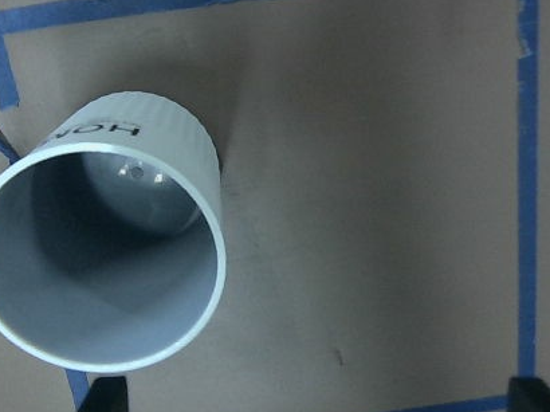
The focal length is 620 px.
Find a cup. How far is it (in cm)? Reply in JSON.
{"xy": [90, 252], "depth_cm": 28.2}
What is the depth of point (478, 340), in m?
0.336
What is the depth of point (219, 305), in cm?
32.1
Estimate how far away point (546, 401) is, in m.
0.130
